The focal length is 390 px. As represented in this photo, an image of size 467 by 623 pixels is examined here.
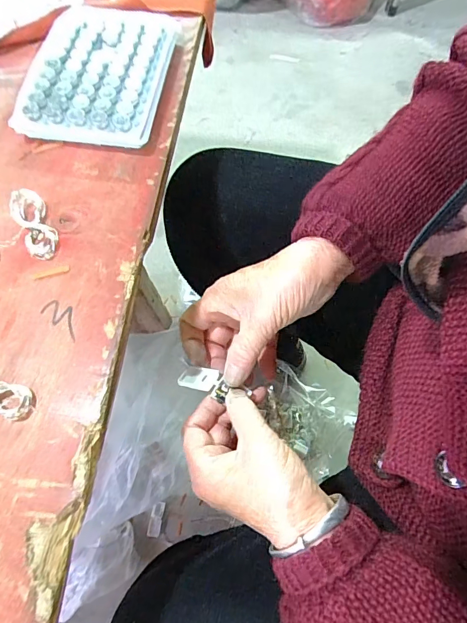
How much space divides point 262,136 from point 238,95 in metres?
0.175

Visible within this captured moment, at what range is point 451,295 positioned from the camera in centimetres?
19.2

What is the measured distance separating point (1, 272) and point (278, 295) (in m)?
0.176

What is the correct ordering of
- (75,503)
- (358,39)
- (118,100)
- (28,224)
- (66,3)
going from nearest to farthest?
(75,503)
(28,224)
(118,100)
(66,3)
(358,39)

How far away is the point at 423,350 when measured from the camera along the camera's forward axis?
247 mm

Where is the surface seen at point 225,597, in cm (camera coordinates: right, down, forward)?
(-0.5, 19.5, 24.9)

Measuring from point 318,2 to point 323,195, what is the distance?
116.4 centimetres

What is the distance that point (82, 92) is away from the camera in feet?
0.974

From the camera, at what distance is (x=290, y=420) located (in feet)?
2.128

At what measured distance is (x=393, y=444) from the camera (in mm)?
239

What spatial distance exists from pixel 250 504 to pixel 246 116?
102.4 centimetres

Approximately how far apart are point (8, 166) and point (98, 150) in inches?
2.44

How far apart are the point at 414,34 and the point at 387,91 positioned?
270 millimetres

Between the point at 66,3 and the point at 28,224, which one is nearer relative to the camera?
the point at 28,224

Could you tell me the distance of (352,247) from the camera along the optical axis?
27.3 cm

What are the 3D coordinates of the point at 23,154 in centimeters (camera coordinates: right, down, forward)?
(-14.5, -10.7, 29.3)

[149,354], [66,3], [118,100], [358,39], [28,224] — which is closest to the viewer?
[28,224]

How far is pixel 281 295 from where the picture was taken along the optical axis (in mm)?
272

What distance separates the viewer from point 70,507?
192 mm

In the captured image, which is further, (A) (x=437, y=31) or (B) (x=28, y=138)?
(A) (x=437, y=31)

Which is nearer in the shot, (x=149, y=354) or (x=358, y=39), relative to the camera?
(x=149, y=354)

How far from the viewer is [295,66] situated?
111.8 centimetres

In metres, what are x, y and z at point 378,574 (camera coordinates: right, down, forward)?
(0.076, 0.138, 0.188)
